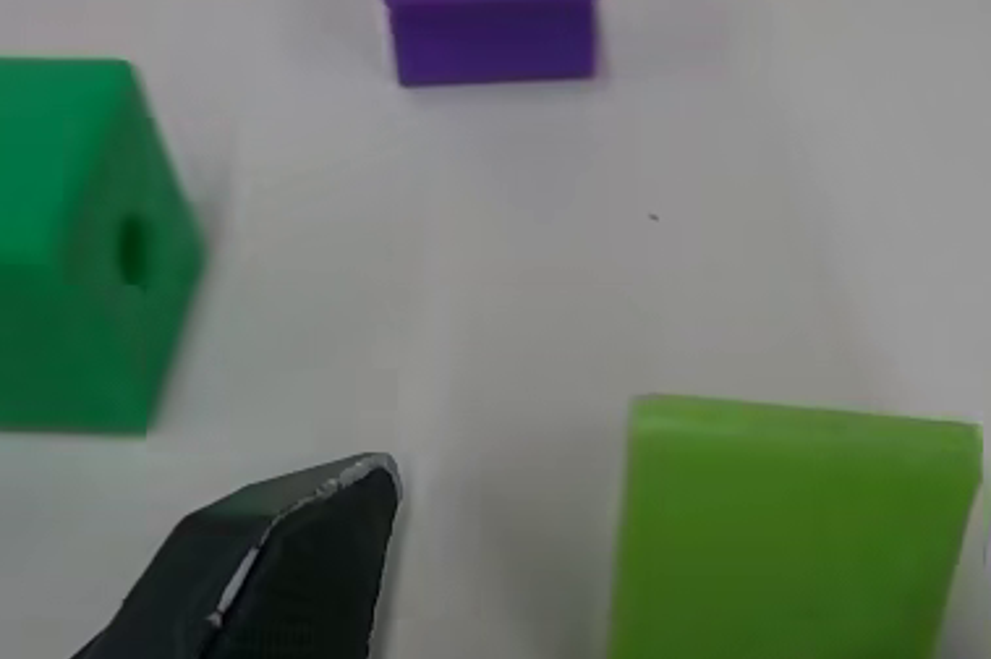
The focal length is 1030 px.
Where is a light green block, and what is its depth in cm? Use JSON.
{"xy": [790, 540], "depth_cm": 8.8}
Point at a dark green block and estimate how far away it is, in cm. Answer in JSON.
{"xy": [6, 239], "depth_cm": 9.7}
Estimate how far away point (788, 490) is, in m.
0.09
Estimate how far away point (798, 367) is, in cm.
12.9
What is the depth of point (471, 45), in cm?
15.8
